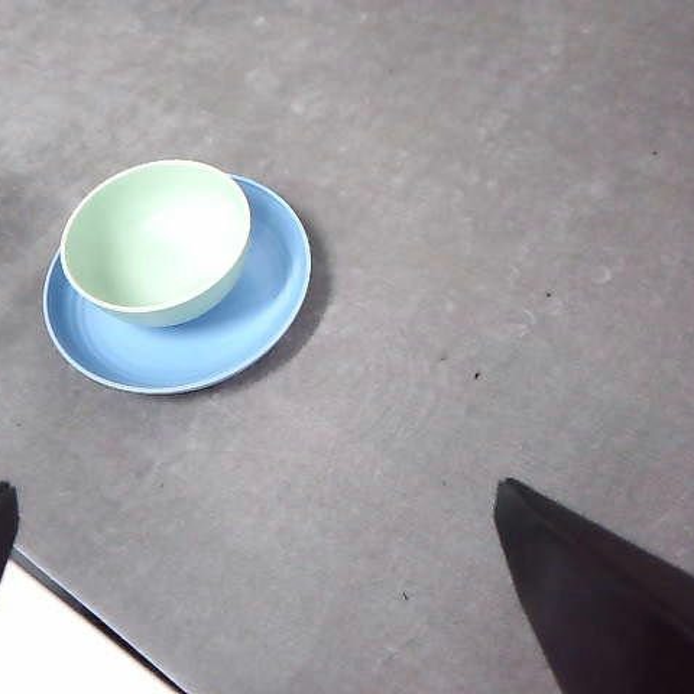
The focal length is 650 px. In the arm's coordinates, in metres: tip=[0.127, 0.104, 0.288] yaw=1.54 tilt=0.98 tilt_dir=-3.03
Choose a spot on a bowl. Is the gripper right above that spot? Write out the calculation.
Bowl: at (155, 240)
Where the gripper would land: (354, 689)
Gap right in the image ≈ -0.125 m
Gap up in the image ≈ 0.300 m
Image right, in the arm's axes = (cos(yaw), sin(yaw)) = (cos(1.54), sin(1.54)) = (0.031, 1.000)
Image up, in the arm's axes = (-sin(yaw), cos(yaw)) = (-1.000, 0.031)
Move = gap right × image right + gap up × image up = -0.125 × (0.031, 1.000) + 0.300 × (-1.000, 0.031) = (-0.304, -0.116) m
Goal = tip + move = (0.127, 0.104) + (-0.304, -0.116) = (-0.177, -0.012) m
Distance to move = √((-0.304)² + (-0.116)²) = 0.325 m
Lined up (within 0.02 m)? 0.325 ≥ 0.02, so no
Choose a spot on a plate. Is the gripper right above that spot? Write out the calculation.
Plate: at (245, 320)
Where the gripper would land: (354, 689)
Gap right in the image ≈ -0.058 m
Gap up in the image ≈ 0.230 m
Image right, in the arm's axes = (cos(yaw), sin(yaw)) = (cos(1.54), sin(1.54)) = (0.031, 1.000)
Image up, in the arm's axes = (-sin(yaw), cos(yaw)) = (-1.000, 0.031)
Move = gap right × image right + gap up × image up = -0.058 × (0.031, 1.000) + 0.230 × (-1.000, 0.031) = (-0.232, -0.051) m
Goal = tip + move = (0.127, 0.104) + (-0.232, -0.051) = (-0.105, 0.053) m
Distance to move = √((-0.232)² + (-0.051)²) = 0.238 m
Lined up (within 0.02 m)? 0.238 ≥ 0.02, so no
